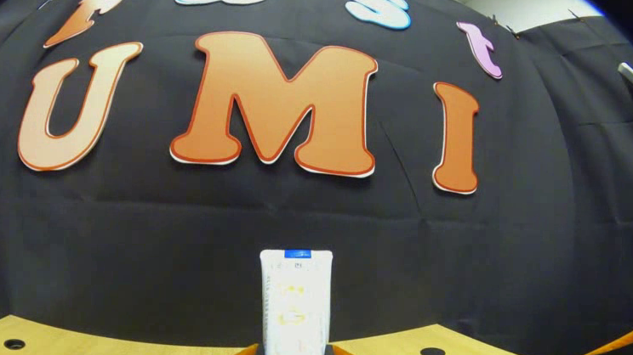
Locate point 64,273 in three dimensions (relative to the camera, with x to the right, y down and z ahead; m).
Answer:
(-0.500, 0.184, 0.331)

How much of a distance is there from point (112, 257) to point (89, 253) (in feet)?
0.180

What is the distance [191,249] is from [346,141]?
380 millimetres

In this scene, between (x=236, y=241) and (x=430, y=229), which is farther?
(x=430, y=229)

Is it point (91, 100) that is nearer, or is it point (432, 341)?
point (91, 100)

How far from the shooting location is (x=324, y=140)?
0.535 metres

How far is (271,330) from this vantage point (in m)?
0.112

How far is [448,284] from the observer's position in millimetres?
611

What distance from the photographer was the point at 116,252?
384 millimetres

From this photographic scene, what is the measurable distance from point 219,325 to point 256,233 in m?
0.221

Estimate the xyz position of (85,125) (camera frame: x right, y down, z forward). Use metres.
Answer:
(-0.451, -0.152, 0.395)

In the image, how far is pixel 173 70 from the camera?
0.467m

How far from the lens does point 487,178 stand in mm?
702

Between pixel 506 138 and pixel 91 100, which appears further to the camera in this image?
pixel 506 138

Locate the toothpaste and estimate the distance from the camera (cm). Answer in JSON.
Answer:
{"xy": [296, 341], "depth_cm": 10.7}

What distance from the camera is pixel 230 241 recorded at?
456 mm

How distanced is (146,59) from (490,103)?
38.95 inches

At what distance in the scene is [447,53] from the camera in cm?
74.2
